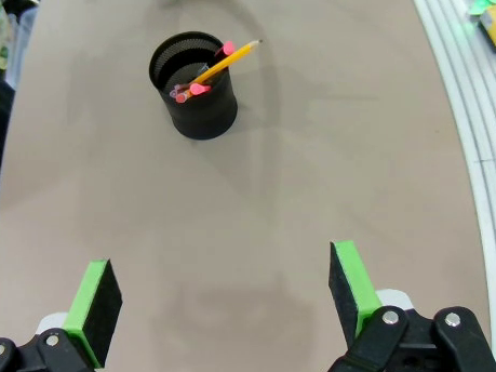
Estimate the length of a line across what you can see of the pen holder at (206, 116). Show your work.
Physical size ≈ 12.3 cm
Edges: (180, 35), (205, 139)
Size in pixels = sqrt((205 - 180)^2 + (139 - 35)^2) = 107 px
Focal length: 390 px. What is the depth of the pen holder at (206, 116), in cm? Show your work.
Depth = focal length * physical size / size in pixels = 390 * 12.3 / 107 = 44.8 cm
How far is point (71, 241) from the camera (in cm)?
43.9
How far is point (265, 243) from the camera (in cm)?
40.9
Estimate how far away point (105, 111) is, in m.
0.498
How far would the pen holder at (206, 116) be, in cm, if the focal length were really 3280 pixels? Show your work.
Depth = focal length * physical size / size in pixels = 3280 * 12.3 / 107 = 377.0 cm
